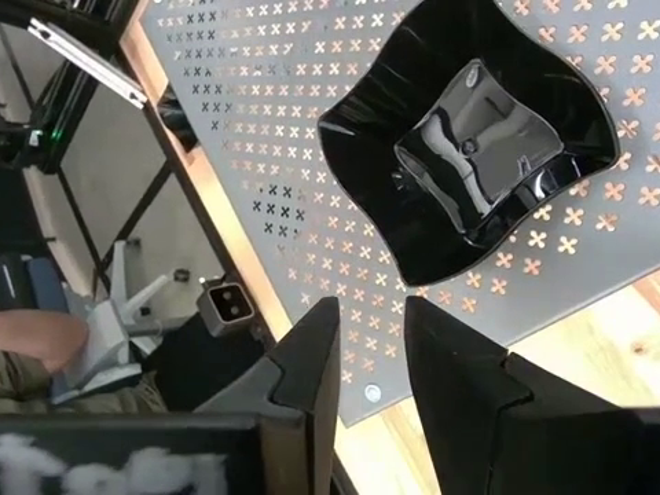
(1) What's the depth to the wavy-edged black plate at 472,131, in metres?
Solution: around 0.186 m
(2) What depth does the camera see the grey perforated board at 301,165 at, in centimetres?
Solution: around 24.9 cm
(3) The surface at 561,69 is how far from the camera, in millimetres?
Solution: around 136 mm
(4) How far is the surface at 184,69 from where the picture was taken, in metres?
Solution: around 0.302 m
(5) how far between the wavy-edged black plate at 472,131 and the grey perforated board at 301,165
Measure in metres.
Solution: around 0.098 m
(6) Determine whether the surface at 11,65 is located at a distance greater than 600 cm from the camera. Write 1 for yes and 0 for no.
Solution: 0
